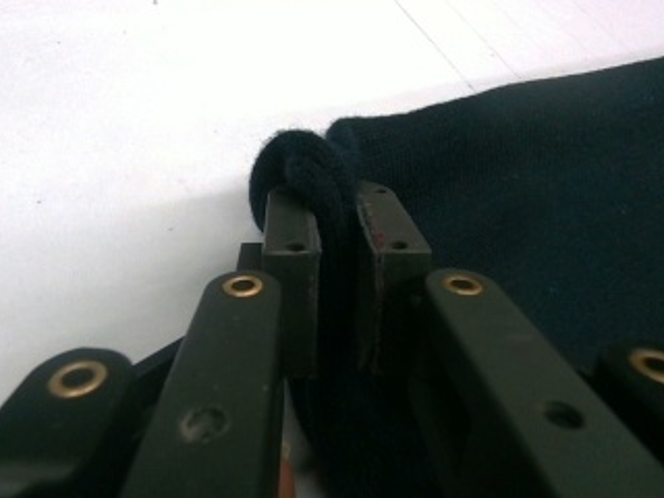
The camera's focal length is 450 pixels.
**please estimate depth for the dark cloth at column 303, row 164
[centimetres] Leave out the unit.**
9.8

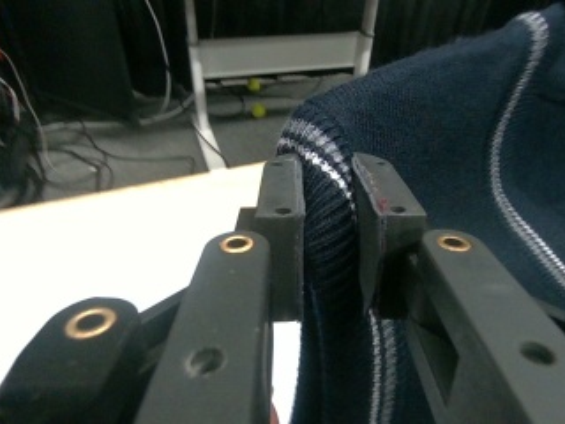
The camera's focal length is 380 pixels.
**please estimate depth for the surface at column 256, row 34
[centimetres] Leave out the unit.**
167.4

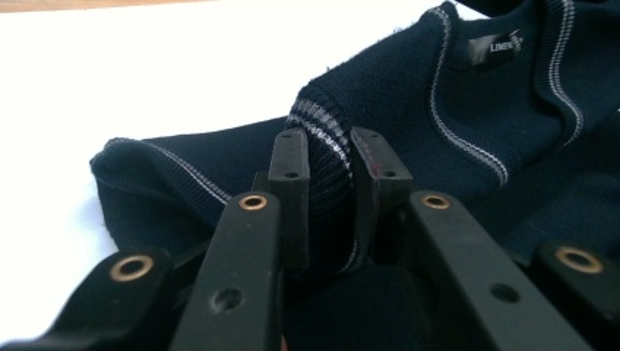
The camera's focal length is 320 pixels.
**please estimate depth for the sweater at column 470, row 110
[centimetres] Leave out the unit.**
18.5

